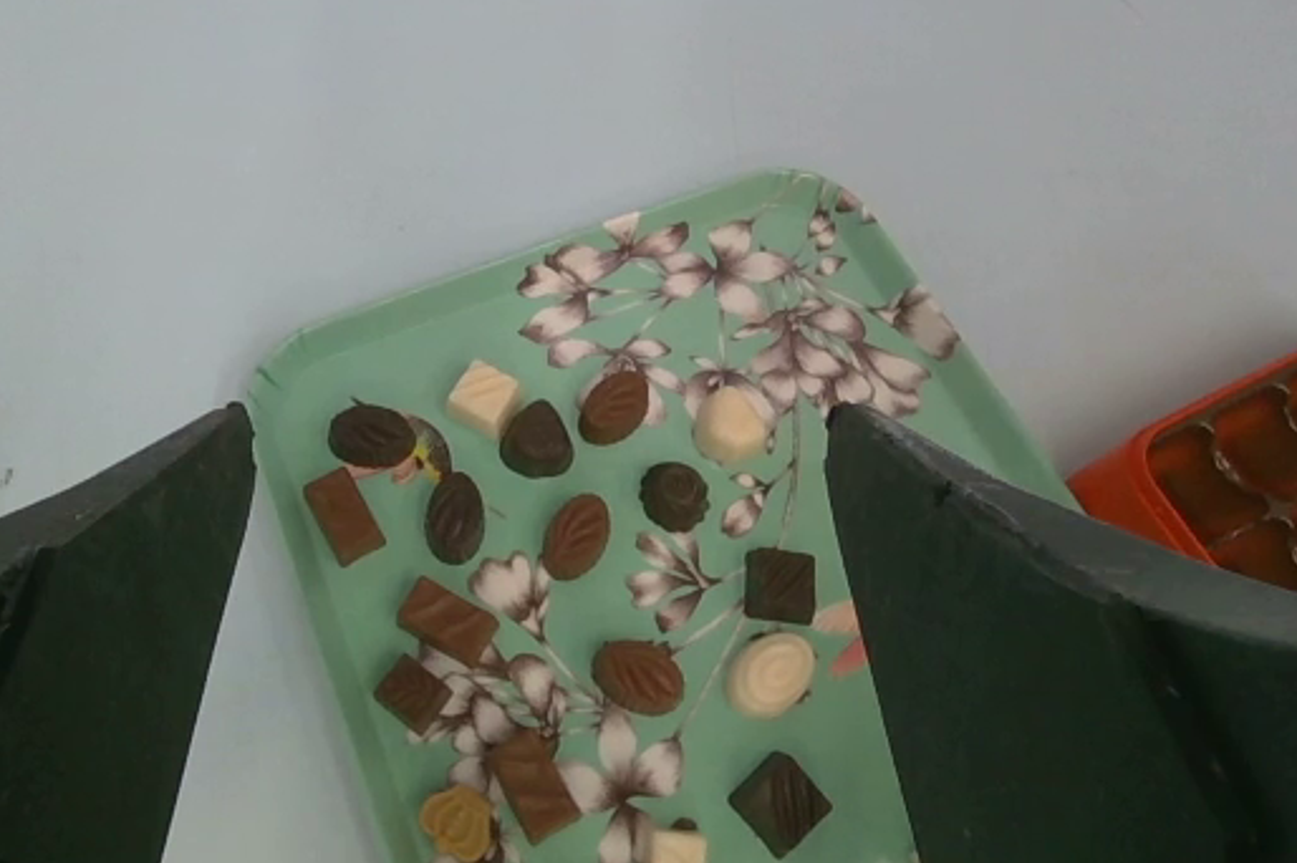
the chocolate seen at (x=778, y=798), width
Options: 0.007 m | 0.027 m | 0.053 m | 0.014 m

0.027 m

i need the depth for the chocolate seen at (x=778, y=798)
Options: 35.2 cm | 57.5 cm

35.2 cm

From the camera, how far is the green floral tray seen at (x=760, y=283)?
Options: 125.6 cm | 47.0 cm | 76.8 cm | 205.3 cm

47.0 cm

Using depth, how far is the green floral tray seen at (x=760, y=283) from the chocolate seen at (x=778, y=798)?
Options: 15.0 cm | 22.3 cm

22.3 cm

